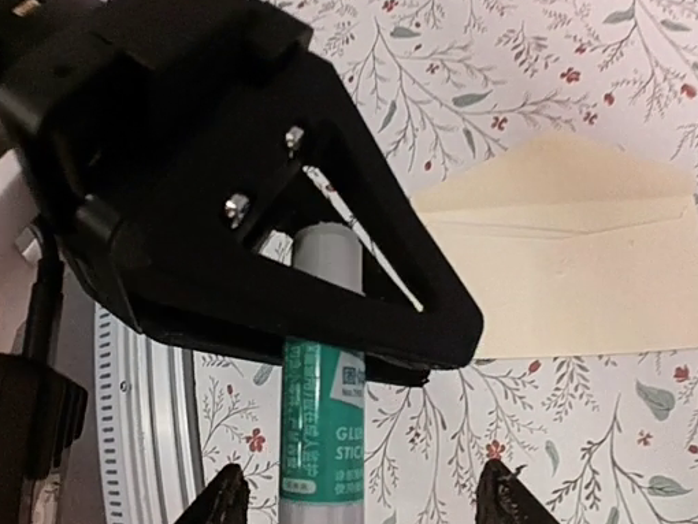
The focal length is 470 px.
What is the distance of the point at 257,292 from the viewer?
8.6 cm

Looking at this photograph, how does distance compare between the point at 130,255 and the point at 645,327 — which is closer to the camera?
the point at 130,255

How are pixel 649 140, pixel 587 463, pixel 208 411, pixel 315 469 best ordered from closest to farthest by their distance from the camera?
pixel 315 469 < pixel 587 463 < pixel 649 140 < pixel 208 411

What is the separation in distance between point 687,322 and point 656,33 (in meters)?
0.26

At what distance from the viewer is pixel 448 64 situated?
38.8 cm

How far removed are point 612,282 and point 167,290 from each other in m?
0.29

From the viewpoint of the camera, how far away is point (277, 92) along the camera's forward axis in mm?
99

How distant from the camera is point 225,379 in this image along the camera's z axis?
37.7cm

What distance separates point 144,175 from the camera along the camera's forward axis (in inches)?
3.11

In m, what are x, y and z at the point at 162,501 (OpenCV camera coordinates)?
(-0.170, 0.219, 0.365)

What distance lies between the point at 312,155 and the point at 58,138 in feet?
0.20

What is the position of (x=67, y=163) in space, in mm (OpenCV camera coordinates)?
(-47, -16, 67)

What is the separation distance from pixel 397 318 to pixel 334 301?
0.01 m

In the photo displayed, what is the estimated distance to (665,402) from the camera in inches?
9.83

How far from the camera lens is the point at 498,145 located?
0.35 meters

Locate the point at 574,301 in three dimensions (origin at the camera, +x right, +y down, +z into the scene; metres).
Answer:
(0.153, 0.028, 0.293)

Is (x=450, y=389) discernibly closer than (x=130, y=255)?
No

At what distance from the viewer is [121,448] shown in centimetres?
39.8

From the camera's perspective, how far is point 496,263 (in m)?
0.32

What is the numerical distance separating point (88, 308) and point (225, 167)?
47.1cm

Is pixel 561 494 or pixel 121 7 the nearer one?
pixel 121 7

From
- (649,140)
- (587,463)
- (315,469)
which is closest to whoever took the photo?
(315,469)

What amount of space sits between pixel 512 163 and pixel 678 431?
226mm
